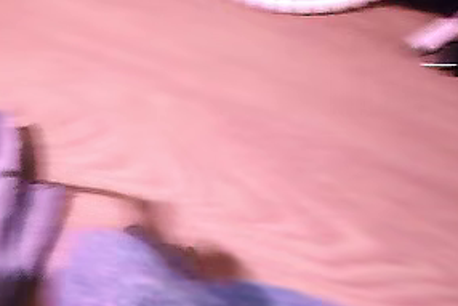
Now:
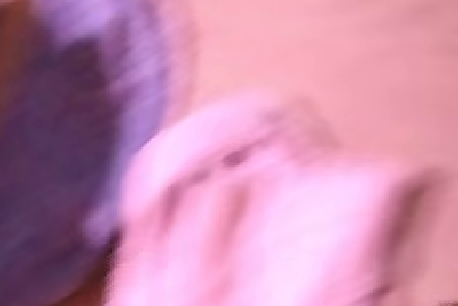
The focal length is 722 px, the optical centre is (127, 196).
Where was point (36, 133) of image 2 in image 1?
out of view
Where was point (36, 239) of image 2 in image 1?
out of view
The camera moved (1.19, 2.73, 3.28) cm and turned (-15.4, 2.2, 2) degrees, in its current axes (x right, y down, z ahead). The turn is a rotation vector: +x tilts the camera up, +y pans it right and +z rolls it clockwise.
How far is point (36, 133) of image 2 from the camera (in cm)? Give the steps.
In image 1: out of view, so can't triangulate
Depth ≈ 36.7 cm
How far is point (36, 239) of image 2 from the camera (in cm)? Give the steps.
In image 1: out of view, so can't triangulate
Depth ≈ 34.5 cm
